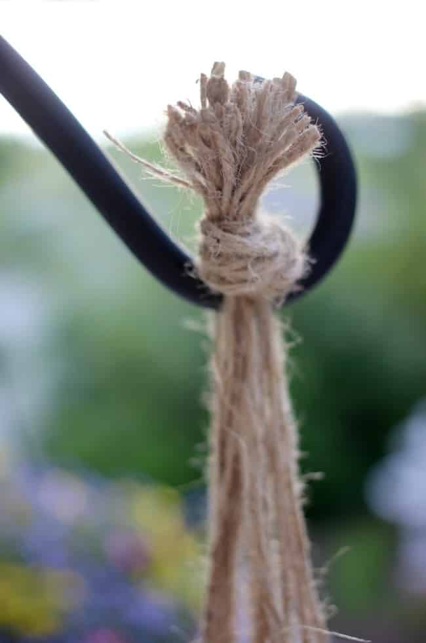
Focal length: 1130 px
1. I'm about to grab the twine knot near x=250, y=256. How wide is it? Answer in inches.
1.0 in
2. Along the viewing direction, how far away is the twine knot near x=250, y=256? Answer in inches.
10.7 in
